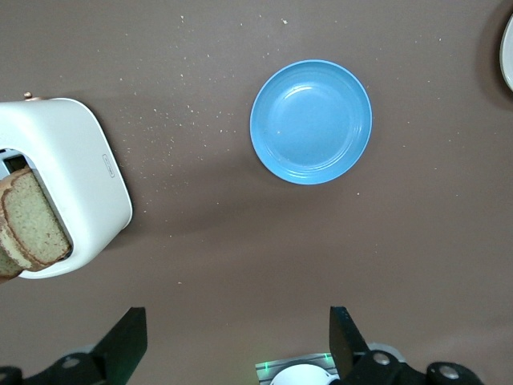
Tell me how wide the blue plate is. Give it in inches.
7.7 inches

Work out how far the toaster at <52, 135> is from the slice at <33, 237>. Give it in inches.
4.8 inches

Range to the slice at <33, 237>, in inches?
13.4 inches

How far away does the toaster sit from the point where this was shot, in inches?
14.6 inches

